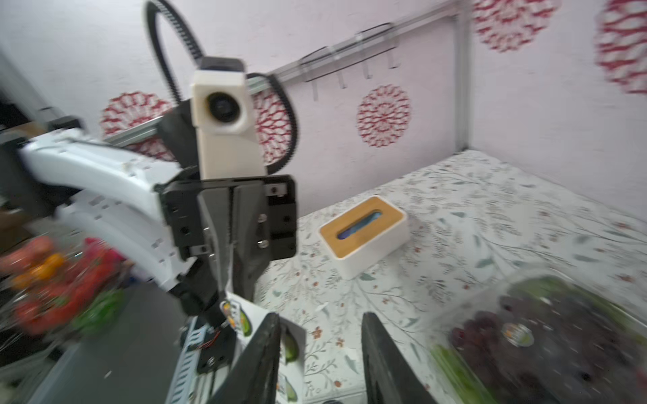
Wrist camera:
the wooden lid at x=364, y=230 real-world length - 16.7 cm
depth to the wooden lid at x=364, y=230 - 48.5 cm
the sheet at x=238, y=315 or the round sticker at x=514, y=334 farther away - The round sticker
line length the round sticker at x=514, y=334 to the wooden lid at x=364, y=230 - 27.8 cm
